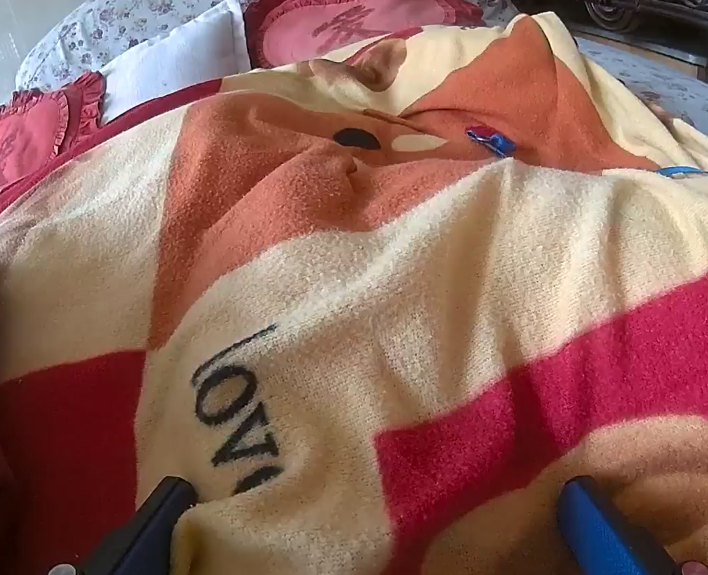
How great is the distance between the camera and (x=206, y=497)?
0.09 m

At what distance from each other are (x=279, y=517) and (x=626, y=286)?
11.0 centimetres

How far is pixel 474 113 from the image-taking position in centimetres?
29.1

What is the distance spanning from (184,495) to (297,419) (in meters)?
0.03

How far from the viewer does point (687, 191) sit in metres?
0.12

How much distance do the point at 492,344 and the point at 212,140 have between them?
0.581 ft

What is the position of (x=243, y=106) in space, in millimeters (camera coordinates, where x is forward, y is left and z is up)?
(248, 69, 117)

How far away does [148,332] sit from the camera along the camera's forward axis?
0.15m

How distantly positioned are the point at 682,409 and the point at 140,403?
0.554 feet

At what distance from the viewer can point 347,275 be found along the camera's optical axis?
0.12 meters

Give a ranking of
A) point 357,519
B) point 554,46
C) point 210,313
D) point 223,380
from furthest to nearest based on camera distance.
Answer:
point 554,46 > point 210,313 > point 223,380 > point 357,519

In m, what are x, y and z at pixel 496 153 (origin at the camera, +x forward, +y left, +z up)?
(0.264, -0.092, 0.092)

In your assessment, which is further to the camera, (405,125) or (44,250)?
(405,125)

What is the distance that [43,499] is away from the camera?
0.10 m

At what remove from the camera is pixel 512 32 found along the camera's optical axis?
282 mm

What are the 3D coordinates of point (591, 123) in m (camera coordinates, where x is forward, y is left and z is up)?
(0.240, -0.154, 0.117)

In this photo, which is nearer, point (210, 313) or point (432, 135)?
point (210, 313)

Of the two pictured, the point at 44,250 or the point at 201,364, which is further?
the point at 44,250

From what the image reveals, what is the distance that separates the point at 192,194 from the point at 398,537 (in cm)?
17.0

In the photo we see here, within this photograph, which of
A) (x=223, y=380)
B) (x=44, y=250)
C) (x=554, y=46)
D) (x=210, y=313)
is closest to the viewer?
(x=223, y=380)

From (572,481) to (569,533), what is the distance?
0.01 metres

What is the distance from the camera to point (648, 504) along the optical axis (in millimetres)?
78

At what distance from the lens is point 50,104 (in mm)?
612
